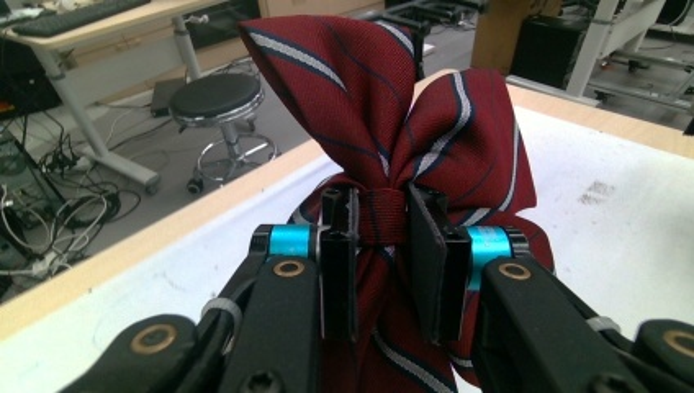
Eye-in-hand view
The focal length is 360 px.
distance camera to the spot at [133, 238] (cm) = 41.4
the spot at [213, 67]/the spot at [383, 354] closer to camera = spot at [383, 354]
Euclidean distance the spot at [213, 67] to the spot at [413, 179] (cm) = 269.1
